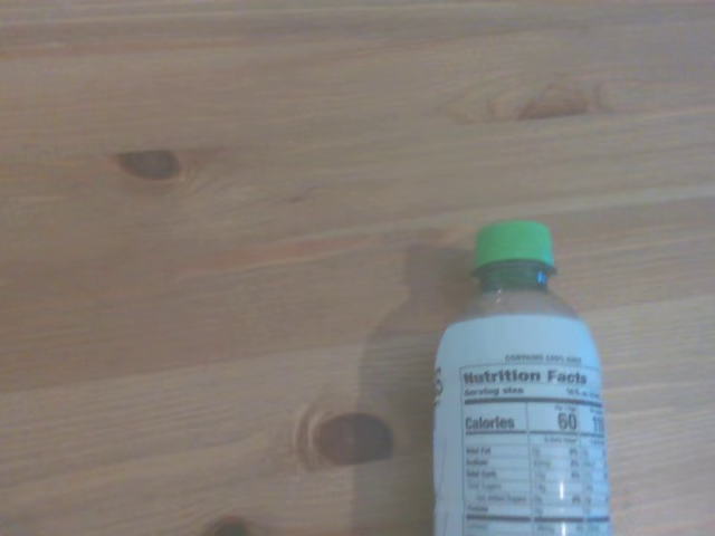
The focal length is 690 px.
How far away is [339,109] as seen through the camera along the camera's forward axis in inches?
12.52

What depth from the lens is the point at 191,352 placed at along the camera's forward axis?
0.28 meters

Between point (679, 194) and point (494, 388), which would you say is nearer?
point (494, 388)

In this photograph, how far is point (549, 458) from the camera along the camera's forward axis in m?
0.21

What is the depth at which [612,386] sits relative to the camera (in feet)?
0.98

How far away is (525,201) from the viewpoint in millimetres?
318

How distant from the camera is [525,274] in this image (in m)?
0.25

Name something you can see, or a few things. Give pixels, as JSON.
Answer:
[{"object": "water bottle", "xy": [521, 413]}]

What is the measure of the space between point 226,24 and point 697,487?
0.959 feet

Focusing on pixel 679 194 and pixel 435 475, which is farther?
pixel 679 194

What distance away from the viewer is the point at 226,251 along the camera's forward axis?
0.29 metres

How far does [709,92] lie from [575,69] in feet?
0.23

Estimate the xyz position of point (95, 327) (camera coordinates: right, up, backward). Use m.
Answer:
(-0.103, -0.022, -0.275)

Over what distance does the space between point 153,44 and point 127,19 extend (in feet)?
0.06

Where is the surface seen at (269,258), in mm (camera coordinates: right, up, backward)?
(-36, 6, -293)

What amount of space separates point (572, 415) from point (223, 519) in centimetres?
13.4

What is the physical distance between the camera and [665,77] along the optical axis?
1.140 ft
